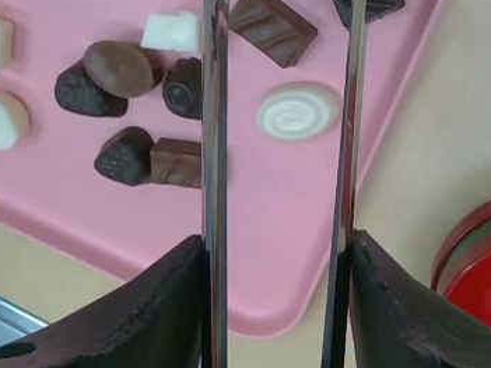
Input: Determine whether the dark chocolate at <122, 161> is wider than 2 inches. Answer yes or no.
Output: No.
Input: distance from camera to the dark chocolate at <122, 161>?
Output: About 10.5 inches.
